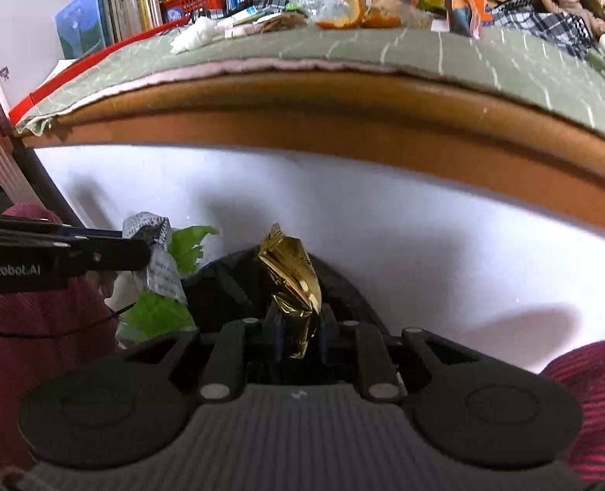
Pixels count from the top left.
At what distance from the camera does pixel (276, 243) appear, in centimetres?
~13.0 cm
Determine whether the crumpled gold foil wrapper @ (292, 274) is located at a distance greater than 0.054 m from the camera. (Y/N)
Y
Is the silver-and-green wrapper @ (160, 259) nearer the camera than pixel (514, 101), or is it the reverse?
Pixel (514, 101)
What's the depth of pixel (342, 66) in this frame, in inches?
~5.2 in
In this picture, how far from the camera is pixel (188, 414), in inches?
~1.9 in
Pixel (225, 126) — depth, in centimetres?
~21.3 cm
